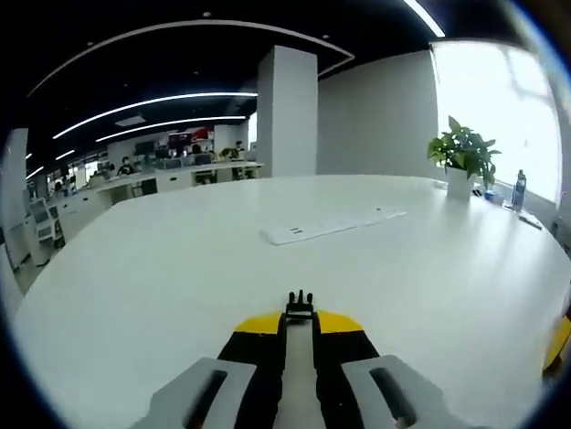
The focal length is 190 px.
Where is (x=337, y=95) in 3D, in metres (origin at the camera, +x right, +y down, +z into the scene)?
(0.872, -2.060, 2.800)

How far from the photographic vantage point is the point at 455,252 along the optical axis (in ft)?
0.62

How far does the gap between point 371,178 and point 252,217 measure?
69.3 cm

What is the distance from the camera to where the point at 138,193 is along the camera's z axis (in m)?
2.27

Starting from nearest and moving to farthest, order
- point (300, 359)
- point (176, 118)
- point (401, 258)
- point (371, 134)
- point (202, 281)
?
1. point (300, 359)
2. point (202, 281)
3. point (401, 258)
4. point (371, 134)
5. point (176, 118)

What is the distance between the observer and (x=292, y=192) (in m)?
0.52

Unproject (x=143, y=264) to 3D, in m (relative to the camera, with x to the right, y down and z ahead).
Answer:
(-0.171, 0.058, 0.181)

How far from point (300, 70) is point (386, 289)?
322.7cm

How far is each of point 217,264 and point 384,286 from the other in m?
0.17

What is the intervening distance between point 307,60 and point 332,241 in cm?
330.8

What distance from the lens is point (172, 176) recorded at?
1713mm

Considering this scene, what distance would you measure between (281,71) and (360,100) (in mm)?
1252

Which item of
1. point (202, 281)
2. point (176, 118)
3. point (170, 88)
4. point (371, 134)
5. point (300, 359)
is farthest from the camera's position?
point (176, 118)

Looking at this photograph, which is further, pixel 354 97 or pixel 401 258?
pixel 354 97

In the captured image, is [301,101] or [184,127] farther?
[184,127]

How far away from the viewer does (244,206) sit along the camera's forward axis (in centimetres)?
40.2

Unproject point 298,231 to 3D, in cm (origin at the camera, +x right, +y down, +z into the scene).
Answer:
(1.8, 2.4, 26.8)

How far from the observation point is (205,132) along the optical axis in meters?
4.50

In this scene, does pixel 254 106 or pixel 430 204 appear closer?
pixel 430 204

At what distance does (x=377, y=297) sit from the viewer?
13.6 centimetres

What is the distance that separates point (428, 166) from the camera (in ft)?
5.79

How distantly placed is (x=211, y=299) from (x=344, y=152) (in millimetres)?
3152

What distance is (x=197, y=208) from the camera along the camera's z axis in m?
0.40
